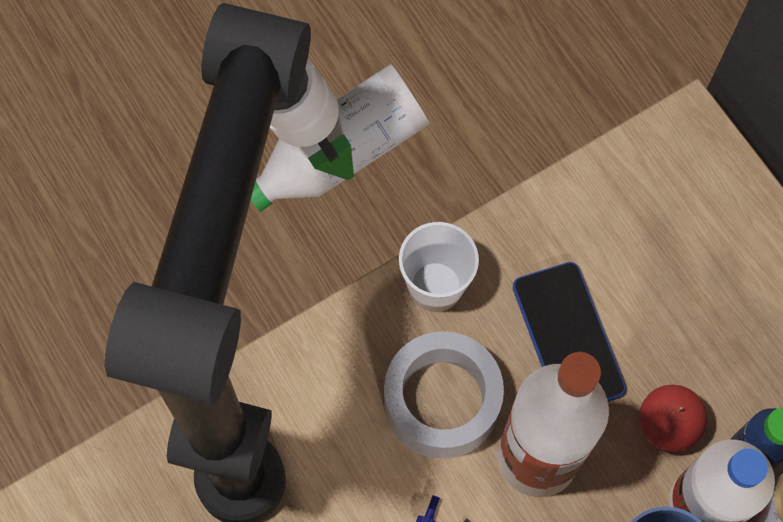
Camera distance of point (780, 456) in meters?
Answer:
1.25
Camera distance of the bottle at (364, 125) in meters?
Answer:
1.31
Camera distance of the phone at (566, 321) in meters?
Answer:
1.37
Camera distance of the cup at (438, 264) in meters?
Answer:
1.39
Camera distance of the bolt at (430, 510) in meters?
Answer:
1.31
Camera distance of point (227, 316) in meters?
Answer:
0.88
